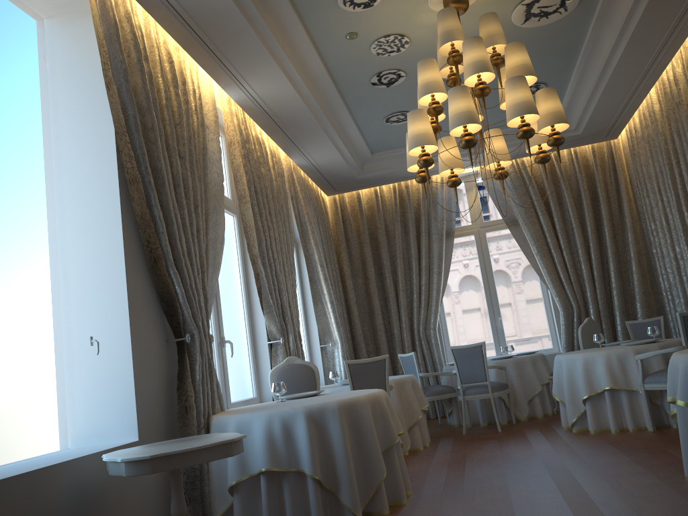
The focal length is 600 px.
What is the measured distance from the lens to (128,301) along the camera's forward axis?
4.20 metres

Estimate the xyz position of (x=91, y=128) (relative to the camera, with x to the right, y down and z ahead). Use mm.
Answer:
(-1892, -968, 4457)

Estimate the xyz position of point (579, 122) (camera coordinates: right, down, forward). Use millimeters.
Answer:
(3534, -2032, 8943)

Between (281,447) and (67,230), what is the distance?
2.21 metres

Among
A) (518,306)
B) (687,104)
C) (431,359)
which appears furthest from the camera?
(518,306)

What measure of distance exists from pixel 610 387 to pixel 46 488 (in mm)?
5222

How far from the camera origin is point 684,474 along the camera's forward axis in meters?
4.12

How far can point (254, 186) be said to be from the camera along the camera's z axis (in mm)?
6963

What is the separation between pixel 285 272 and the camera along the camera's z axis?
23.9 ft

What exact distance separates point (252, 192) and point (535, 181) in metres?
5.50

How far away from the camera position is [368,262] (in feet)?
33.9

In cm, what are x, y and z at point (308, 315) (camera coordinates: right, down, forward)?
(-56, 90, 931)

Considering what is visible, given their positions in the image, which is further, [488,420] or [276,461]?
[488,420]

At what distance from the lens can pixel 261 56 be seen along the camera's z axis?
571 centimetres

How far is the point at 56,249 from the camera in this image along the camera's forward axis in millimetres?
4370

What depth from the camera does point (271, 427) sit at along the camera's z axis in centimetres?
413

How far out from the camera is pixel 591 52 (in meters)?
7.07

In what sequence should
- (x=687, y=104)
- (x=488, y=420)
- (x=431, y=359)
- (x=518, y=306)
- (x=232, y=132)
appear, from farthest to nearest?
(x=518, y=306) > (x=431, y=359) > (x=488, y=420) > (x=687, y=104) > (x=232, y=132)

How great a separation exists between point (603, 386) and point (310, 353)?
442cm

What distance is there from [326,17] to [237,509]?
436cm

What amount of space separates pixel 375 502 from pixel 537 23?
198 inches

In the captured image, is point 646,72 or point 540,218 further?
point 540,218
